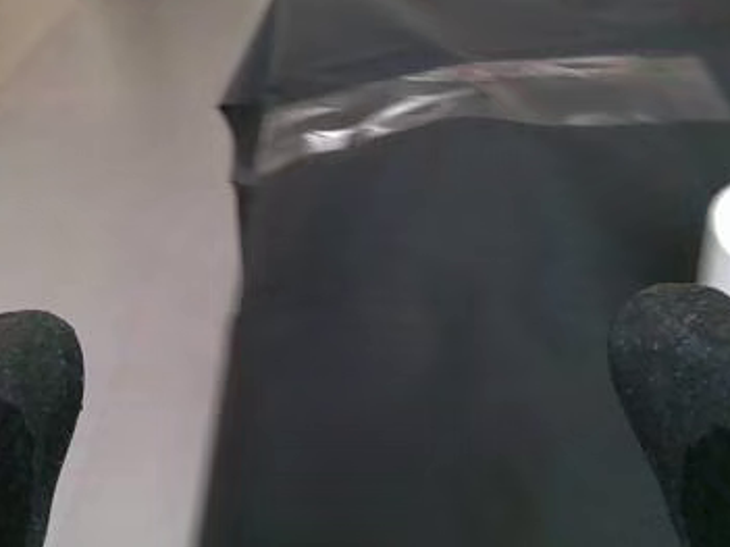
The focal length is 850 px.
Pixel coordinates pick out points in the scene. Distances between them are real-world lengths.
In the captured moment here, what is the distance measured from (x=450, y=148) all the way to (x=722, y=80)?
0.126m

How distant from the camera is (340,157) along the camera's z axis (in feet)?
1.092

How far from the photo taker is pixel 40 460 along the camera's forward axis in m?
0.081

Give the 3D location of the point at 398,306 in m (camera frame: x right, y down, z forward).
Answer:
(0.009, 0.010, 0.259)

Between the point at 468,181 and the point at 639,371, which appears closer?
the point at 639,371

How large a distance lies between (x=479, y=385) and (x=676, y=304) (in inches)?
5.41

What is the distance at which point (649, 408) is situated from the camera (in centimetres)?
9.1

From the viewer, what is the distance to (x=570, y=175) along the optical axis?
1.020 feet

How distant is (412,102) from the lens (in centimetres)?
36.6

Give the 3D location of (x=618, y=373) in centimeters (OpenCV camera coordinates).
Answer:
(3.0, 1.2, 10.7)

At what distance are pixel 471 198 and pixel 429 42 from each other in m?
0.143

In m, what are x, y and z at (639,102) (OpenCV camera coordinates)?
(0.110, -0.070, 0.355)

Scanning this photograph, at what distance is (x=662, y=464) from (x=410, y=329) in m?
0.158

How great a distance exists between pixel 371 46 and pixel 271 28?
7.0 centimetres

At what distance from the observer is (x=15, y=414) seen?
74mm

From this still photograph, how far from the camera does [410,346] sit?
244mm

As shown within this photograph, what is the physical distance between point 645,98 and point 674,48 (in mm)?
56

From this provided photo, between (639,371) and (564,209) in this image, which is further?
(564,209)

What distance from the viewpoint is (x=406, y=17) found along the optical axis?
44.3cm

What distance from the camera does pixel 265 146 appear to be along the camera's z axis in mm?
341
